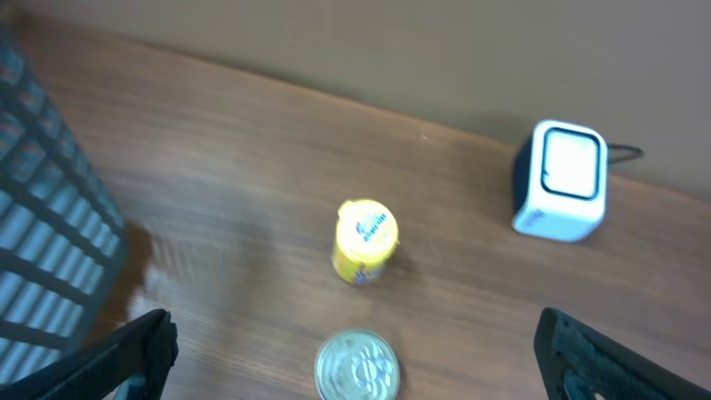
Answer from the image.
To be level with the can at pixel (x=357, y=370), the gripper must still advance 6.0 in.
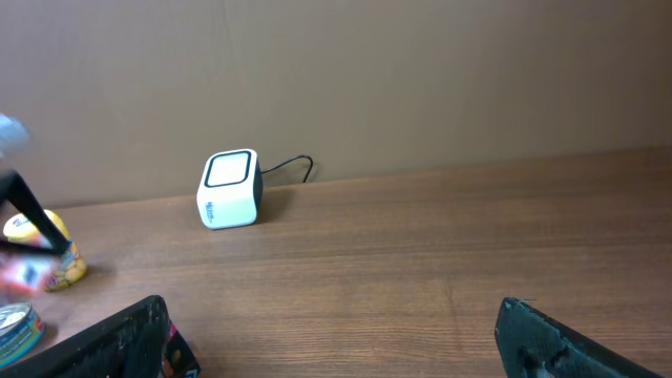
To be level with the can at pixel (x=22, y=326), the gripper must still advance 7.4 in.
